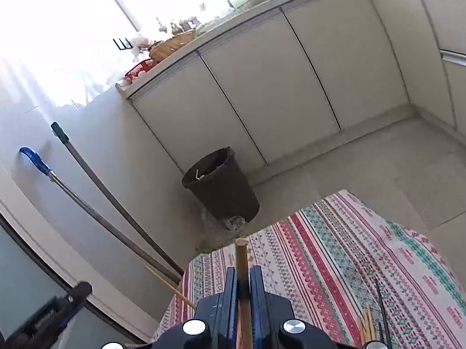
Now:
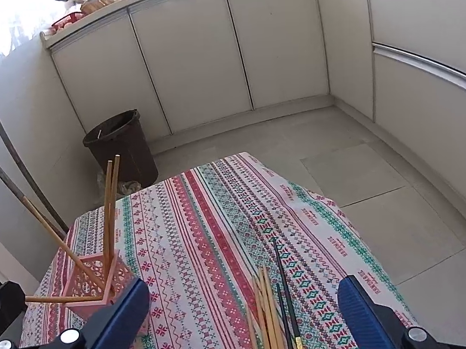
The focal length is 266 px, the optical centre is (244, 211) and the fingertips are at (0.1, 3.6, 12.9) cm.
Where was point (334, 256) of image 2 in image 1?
[427, 294]
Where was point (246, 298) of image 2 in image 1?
[353, 336]
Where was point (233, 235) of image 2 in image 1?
[340, 278]
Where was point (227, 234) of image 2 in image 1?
[336, 278]
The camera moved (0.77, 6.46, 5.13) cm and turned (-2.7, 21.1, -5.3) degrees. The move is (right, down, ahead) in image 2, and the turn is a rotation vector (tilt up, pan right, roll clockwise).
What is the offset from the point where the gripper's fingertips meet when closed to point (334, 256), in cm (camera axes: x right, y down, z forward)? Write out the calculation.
Match in image 1: (427, 294)
Lens distortion: too large to triangulate
Depth by eye ≈ 33.9 cm
Right of the camera ≈ 12.2 cm
Down from the camera ≈ 6.0 cm
From the fingertips = (right, down, depth) - fingertips = (12.2, 6.0, 33.9) - (0.1, 3.6, 12.9) = (12.1, 2.4, 21.0) cm
Between the fingers? no
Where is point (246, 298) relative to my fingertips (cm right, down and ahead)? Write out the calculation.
Match in image 1: (353, 336)
Lens distortion: too large to triangulate
Depth by eye ≈ 32.4 cm
Right of the camera ≈ 0.2 cm
Down from the camera ≈ 11.1 cm
From the fingertips = (right, down, depth) - fingertips = (0.2, 11.1, 32.4) - (0.1, 3.6, 12.9) = (0.1, 7.5, 19.5) cm
Between the fingers? no
